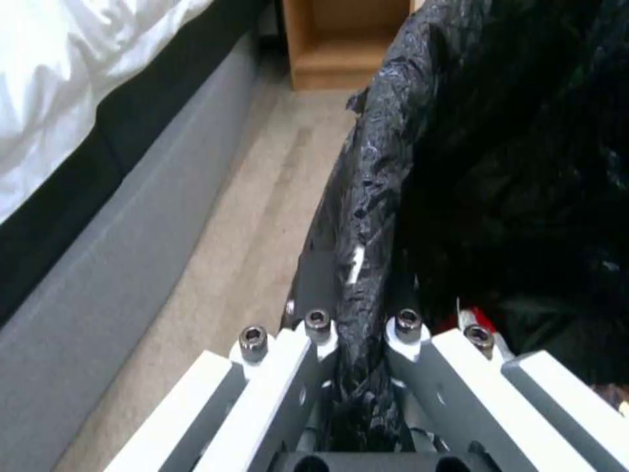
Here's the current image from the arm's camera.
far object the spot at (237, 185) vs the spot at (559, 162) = The spot at (237, 185).
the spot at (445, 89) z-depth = 13.4 cm.
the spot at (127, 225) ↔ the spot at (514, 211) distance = 55.3 cm.
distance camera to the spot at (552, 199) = 19.5 cm.
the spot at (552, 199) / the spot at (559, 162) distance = 1.9 cm.
